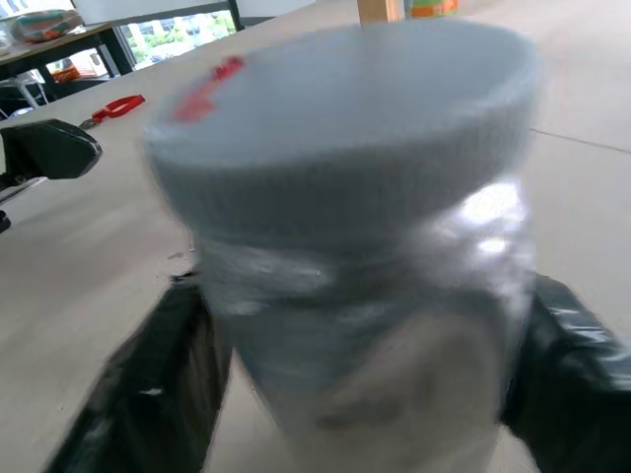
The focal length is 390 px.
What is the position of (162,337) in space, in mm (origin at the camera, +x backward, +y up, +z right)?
(-63, -17, -24)

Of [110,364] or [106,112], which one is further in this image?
[106,112]

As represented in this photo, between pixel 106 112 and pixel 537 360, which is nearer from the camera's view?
pixel 537 360

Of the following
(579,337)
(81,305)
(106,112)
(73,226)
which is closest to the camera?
(579,337)

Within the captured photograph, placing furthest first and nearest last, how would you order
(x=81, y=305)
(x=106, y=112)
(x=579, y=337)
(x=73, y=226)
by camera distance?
(x=106, y=112) > (x=73, y=226) > (x=81, y=305) > (x=579, y=337)

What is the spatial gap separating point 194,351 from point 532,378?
57 millimetres

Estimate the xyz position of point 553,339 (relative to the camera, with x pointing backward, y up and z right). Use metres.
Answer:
(-0.061, -0.017, 0.039)

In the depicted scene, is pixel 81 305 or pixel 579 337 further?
pixel 81 305

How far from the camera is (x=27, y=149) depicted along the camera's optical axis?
0.20 meters

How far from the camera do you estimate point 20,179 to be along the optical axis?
207 millimetres

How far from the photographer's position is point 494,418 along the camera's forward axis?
69 millimetres

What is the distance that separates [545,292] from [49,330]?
0.21m

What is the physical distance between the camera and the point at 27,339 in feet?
0.61

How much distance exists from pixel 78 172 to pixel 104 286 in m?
0.06

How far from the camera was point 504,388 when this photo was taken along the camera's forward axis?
0.221ft

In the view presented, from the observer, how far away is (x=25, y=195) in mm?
322

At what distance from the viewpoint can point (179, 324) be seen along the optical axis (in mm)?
65

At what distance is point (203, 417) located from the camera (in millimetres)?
69

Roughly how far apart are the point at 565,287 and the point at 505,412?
2.5cm

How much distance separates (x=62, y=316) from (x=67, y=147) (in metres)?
0.09

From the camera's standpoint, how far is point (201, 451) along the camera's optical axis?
6.8 centimetres

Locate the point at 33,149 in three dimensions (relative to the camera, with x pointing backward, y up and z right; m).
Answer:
(-0.196, 0.044, -0.142)
